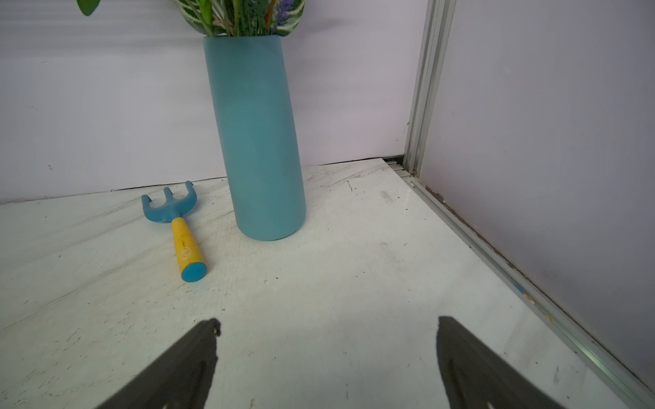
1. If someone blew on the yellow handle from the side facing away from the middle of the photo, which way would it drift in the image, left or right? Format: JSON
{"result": "right"}
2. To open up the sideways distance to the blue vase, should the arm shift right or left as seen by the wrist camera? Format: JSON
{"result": "right"}
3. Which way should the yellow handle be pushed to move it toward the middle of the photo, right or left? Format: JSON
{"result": "right"}
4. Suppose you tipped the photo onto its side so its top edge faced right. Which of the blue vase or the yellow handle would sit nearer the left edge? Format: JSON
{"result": "the yellow handle"}
